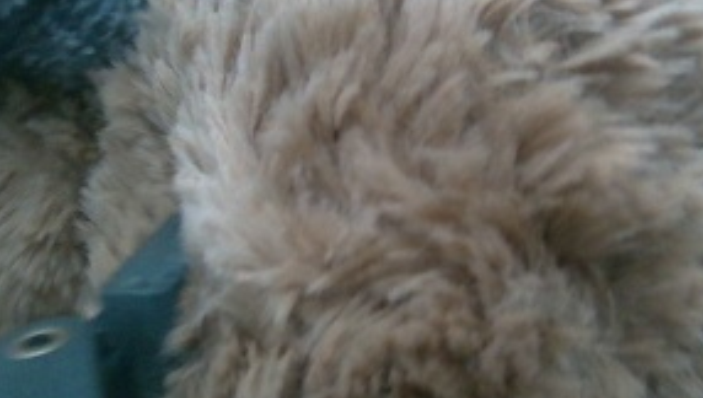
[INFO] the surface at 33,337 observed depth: 3 inches
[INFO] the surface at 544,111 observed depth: 3 inches
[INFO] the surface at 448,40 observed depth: 3 inches
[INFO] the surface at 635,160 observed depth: 3 inches
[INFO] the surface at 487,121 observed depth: 3 inches
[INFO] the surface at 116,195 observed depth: 4 inches
